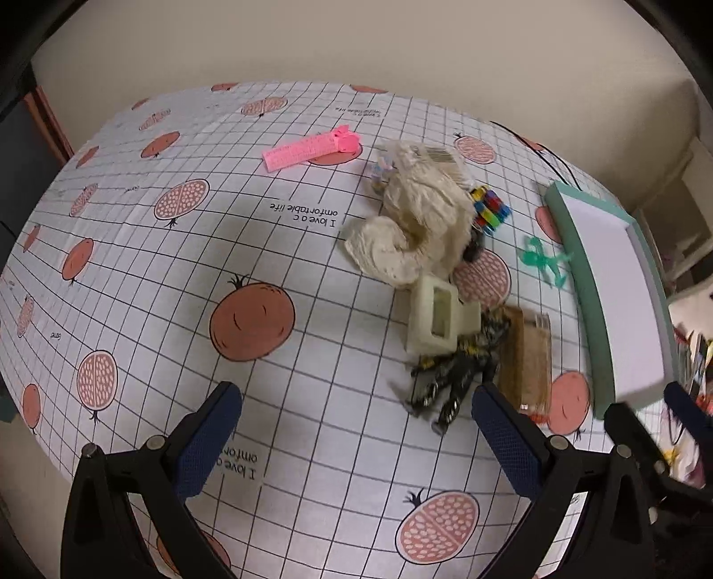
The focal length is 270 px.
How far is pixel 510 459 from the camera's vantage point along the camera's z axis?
0.069 meters

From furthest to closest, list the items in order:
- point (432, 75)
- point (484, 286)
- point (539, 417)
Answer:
point (432, 75), point (484, 286), point (539, 417)

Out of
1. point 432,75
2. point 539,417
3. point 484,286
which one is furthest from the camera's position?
point 432,75

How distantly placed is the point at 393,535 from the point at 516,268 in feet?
0.844

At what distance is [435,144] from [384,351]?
0.912 ft

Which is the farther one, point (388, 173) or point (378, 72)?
point (378, 72)

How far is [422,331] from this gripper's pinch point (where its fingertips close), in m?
0.062

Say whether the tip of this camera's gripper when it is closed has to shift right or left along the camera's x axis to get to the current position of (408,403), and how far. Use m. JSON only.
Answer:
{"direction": "right", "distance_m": 0.038}

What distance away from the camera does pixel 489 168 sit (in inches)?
11.58

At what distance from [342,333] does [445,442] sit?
113 millimetres

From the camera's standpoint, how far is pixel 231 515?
142 millimetres

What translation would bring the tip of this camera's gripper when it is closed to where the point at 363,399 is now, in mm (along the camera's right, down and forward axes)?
(6, 31, 53)

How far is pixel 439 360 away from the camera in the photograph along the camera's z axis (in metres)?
0.181

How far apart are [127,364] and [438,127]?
0.470m

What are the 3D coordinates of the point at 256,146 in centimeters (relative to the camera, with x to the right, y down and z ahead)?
(-12.1, -19.8, 28.2)

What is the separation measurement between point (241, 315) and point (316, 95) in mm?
378

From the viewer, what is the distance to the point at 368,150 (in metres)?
0.285

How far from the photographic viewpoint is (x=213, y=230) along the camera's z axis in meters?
0.229

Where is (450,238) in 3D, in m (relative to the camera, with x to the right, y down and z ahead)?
(0.066, -0.047, 0.177)

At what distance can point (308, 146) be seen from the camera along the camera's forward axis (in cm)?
25.3

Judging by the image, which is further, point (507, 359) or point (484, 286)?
point (484, 286)

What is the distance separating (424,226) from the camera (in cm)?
18.1

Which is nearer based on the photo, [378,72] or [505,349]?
[505,349]

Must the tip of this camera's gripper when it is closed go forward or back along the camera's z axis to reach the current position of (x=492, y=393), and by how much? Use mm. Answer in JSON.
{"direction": "back", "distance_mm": 40}

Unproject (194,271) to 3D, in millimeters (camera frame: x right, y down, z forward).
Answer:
(-143, -30, 212)

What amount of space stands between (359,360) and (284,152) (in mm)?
222

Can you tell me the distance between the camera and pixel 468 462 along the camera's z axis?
168mm
